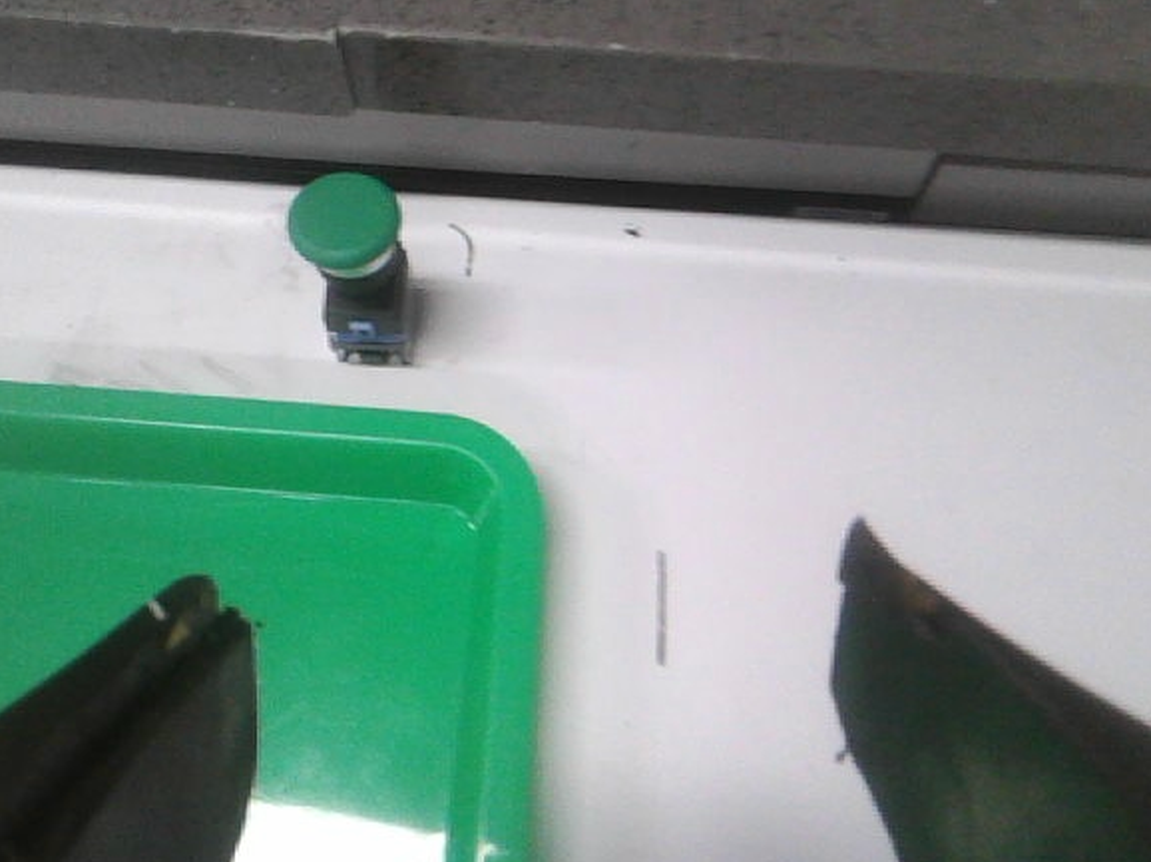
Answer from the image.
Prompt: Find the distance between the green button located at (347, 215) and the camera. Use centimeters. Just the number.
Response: 32

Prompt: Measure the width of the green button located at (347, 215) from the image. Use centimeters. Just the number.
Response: 4

